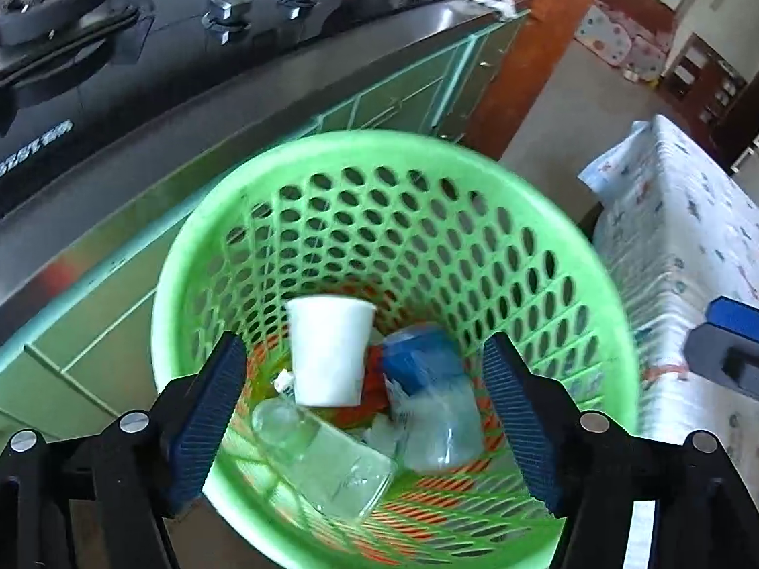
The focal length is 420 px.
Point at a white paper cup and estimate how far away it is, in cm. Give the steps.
Pixel: (329, 327)
Edges: (291, 350), (365, 350)
Apparent span = 365 - 291 = 74 px
Physical span ≈ 5.7 cm
Distance from the camera = focal length · physical span / apparent span = 420 · 5.7 / 74 = 32.4 cm
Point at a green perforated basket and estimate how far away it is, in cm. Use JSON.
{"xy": [419, 227], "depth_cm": 32.0}
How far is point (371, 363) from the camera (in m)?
0.33
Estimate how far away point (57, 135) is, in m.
0.23
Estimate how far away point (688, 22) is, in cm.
281.8
